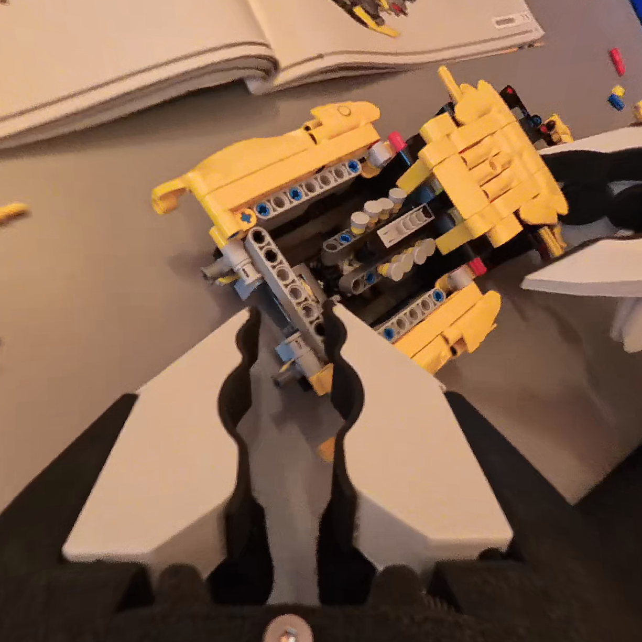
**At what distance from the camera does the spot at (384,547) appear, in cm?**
6.8

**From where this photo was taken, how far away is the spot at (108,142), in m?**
0.184

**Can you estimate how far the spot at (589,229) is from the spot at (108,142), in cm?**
24.0

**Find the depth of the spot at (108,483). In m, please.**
0.069

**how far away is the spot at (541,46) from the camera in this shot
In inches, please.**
13.9

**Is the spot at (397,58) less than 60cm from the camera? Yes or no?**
Yes.

